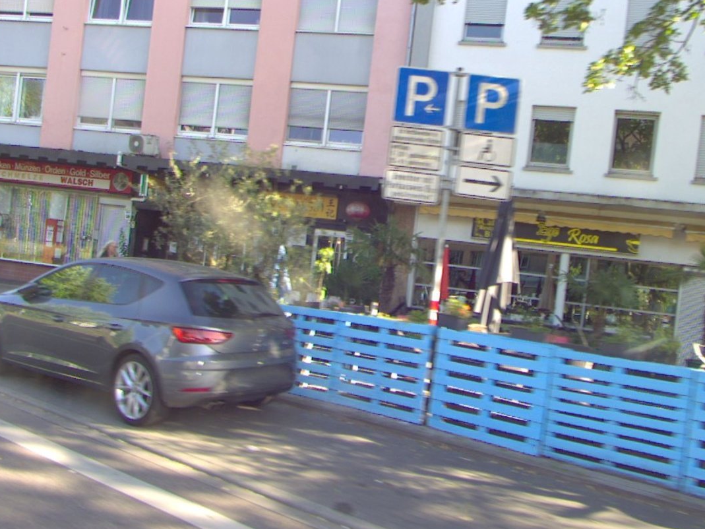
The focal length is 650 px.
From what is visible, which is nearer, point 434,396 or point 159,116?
point 434,396

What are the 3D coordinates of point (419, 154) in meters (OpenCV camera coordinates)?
(0.74, -1.14, 7.13)

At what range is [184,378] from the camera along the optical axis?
562cm

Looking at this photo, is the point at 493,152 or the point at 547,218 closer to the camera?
the point at 493,152

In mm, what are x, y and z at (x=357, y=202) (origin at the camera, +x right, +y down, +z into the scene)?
(126, -1539, 16985)

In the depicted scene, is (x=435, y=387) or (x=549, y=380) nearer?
(x=549, y=380)

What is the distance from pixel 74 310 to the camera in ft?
21.2

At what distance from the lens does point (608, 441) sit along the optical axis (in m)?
5.64

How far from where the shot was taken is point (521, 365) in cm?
617

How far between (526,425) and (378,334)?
3103mm

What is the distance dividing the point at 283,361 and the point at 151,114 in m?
14.3

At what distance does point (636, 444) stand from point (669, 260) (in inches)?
432

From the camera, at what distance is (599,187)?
616 inches

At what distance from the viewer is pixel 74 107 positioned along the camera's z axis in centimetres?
1943

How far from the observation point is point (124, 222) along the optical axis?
19.0m

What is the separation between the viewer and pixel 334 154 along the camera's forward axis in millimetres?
17444

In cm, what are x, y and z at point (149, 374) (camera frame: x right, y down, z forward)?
(-178, 93, 575)

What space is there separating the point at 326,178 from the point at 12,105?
35.6ft

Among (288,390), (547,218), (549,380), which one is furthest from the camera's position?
(547,218)

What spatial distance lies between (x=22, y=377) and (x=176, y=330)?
2876 mm

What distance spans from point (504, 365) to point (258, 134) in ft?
42.9

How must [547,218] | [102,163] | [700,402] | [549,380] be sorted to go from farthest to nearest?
[102,163] → [547,218] → [549,380] → [700,402]

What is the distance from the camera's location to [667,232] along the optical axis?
48.5ft
